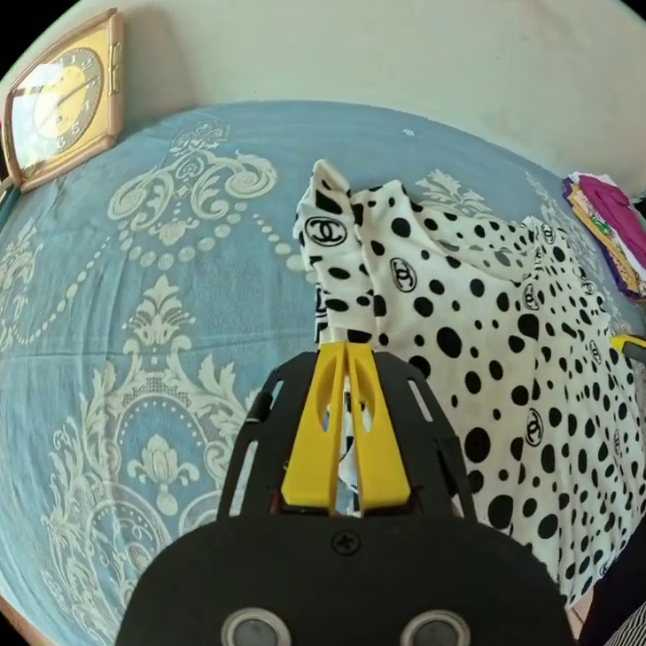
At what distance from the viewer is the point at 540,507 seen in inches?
8.15

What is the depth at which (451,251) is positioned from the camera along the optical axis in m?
0.413

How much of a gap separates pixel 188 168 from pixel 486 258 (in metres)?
0.655

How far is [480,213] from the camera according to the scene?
0.489 metres

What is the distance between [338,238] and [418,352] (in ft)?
0.622

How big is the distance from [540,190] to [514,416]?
37.89 inches

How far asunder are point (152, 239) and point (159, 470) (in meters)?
0.356

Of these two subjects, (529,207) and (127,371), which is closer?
(127,371)

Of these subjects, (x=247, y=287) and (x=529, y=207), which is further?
(x=529, y=207)

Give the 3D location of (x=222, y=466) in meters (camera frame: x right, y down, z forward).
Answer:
(-0.116, 0.156, 0.238)

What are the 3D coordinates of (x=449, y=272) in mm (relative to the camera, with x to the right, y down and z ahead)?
(209, -89, 382)

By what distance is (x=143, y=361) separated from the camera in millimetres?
281

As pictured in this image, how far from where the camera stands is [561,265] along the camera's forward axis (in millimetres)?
472

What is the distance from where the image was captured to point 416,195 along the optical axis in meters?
0.469

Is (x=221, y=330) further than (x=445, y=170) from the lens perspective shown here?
No

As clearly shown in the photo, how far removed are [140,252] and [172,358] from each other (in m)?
0.210

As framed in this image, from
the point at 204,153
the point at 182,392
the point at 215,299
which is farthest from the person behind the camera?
the point at 204,153

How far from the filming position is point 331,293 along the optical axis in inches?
12.50

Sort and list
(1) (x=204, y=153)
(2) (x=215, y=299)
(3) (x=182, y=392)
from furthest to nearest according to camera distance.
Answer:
(1) (x=204, y=153)
(2) (x=215, y=299)
(3) (x=182, y=392)

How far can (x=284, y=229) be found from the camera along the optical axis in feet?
1.276

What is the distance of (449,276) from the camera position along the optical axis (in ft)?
1.242

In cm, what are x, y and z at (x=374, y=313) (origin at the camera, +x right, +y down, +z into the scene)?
(6.6, -1.3, 32.0)

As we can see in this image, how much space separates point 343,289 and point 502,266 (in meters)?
0.362
